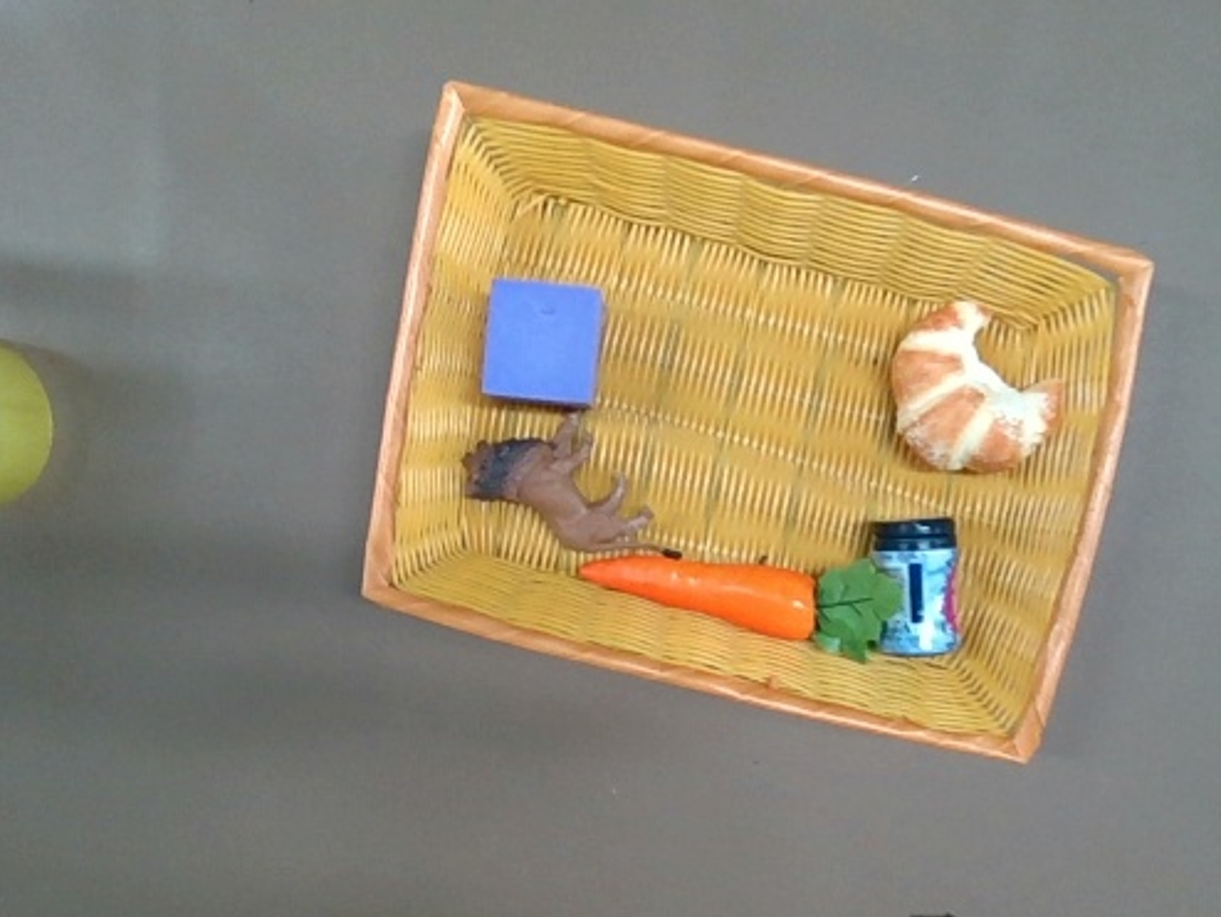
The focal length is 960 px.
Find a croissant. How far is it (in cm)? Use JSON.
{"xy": [962, 418], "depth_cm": 53.1}
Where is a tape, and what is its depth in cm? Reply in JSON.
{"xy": [6, 443], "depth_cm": 55.5}
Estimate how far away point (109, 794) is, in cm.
60.5
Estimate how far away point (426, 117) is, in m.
0.566
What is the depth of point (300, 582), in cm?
59.3
